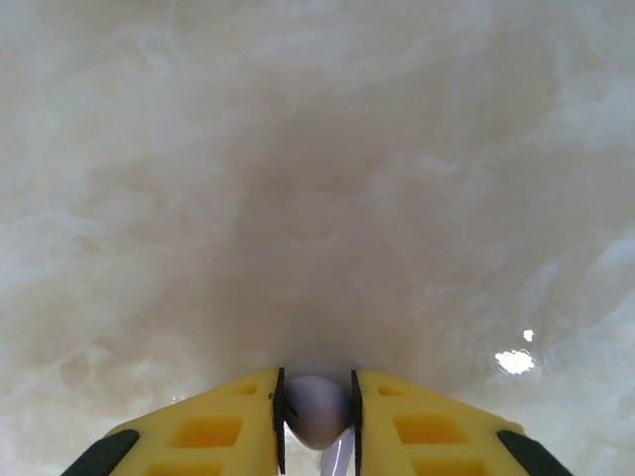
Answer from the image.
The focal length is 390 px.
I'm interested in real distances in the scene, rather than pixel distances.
| pixel <265, 420> to pixel <342, 202> dist | 0.046m |
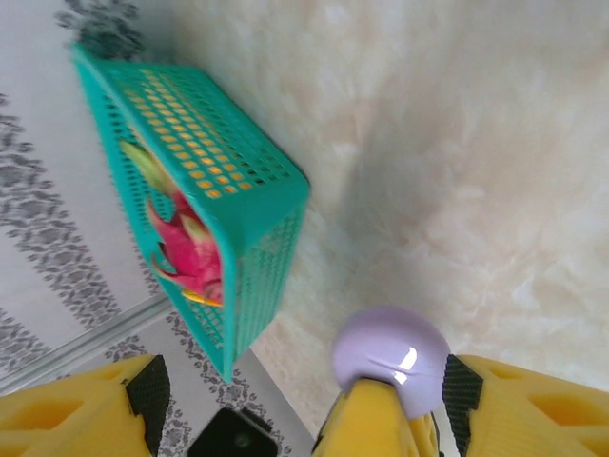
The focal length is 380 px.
| pixel <14, 380> to pixel <548, 111> dist | 0.879m |
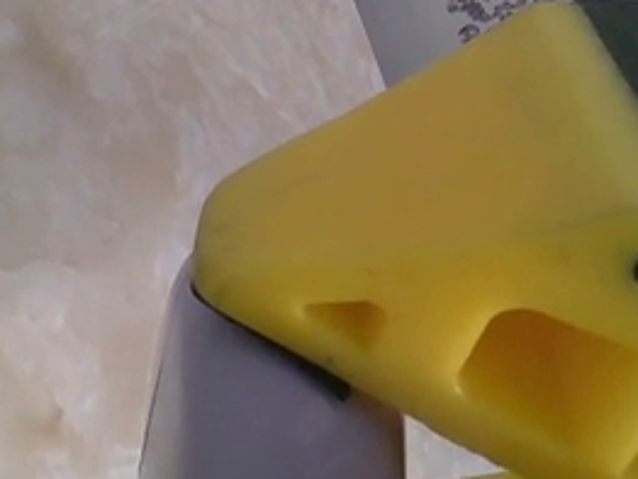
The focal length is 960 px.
| pixel <515, 44> to pixel <544, 147> dist | 0.016m |
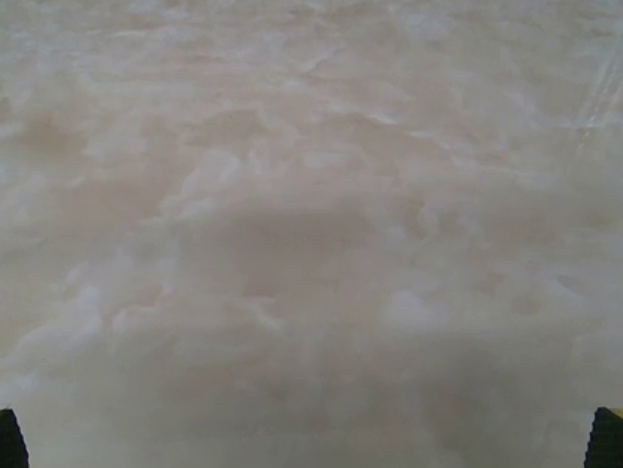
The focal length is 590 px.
| pixel <593, 407> to pixel <60, 376> dist | 0.170m |
